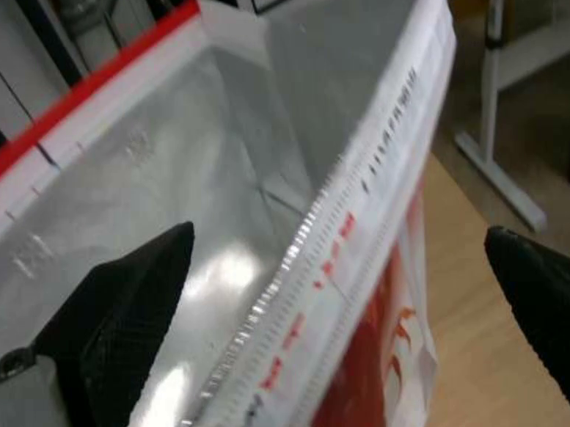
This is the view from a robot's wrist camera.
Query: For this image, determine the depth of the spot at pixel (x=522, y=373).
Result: 315 mm
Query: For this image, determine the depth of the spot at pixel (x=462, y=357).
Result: 342 mm
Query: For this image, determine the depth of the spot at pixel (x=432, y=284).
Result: 399 mm
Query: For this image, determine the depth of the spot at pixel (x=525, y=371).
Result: 314 mm
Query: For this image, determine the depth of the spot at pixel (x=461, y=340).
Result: 352 mm
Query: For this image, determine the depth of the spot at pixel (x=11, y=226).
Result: 224 mm
